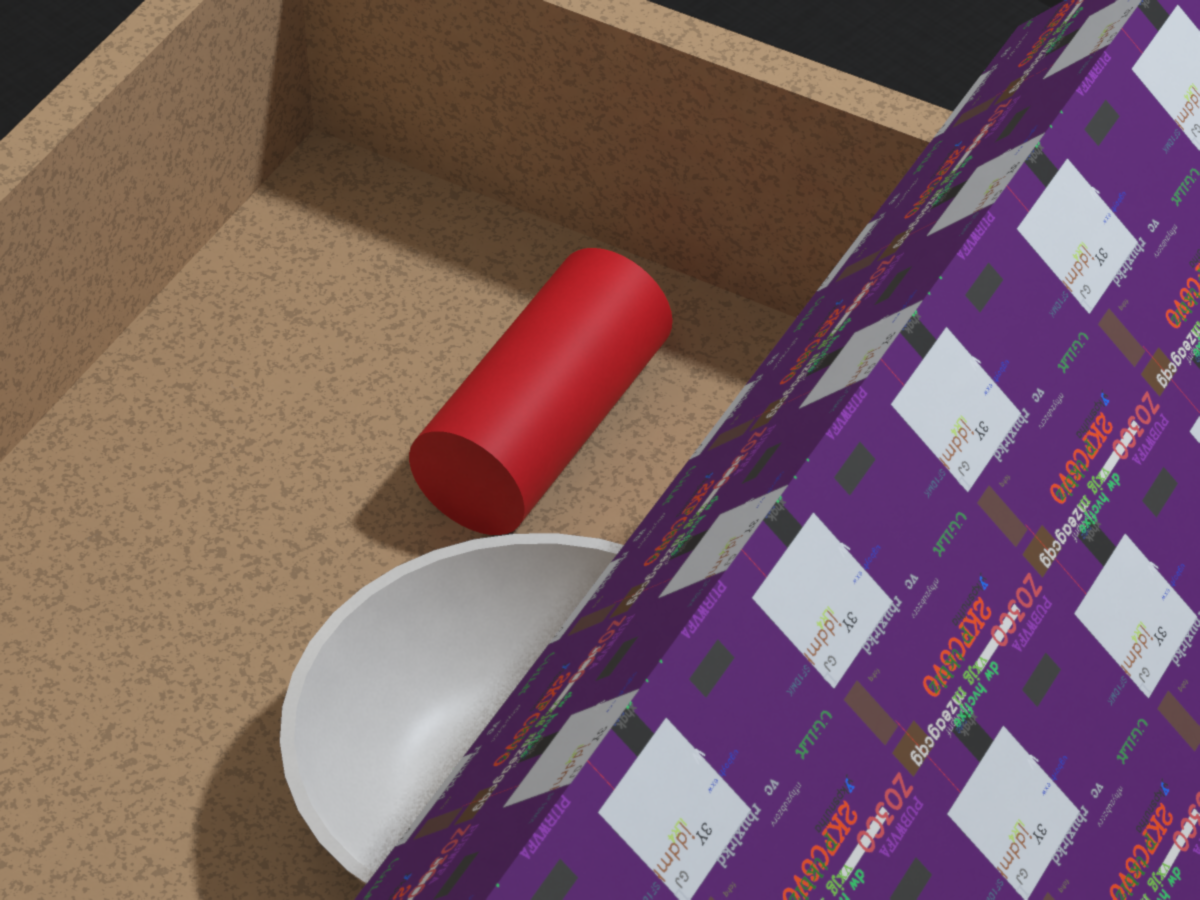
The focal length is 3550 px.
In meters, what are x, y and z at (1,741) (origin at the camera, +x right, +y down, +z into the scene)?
(-0.133, 0.065, 0.788)

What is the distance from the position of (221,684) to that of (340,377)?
0.10m

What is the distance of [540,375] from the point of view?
82.3 cm

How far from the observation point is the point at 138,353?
34.30 inches

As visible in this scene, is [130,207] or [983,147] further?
[130,207]

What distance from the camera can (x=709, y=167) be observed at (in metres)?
0.86

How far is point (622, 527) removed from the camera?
2.727ft

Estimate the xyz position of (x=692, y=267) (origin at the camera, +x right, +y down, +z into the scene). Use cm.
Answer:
(2.3, -4.5, 88.6)

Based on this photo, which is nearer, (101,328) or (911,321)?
(911,321)

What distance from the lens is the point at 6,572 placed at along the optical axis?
0.82m

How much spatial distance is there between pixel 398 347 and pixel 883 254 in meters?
0.22

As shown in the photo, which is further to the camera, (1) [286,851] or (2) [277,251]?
(2) [277,251]

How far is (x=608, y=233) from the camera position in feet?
2.93

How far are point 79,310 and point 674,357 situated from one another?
14.4 centimetres

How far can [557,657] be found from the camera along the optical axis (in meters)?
0.62

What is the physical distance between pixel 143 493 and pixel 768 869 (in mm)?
301

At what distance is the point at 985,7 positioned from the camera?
3.163 ft

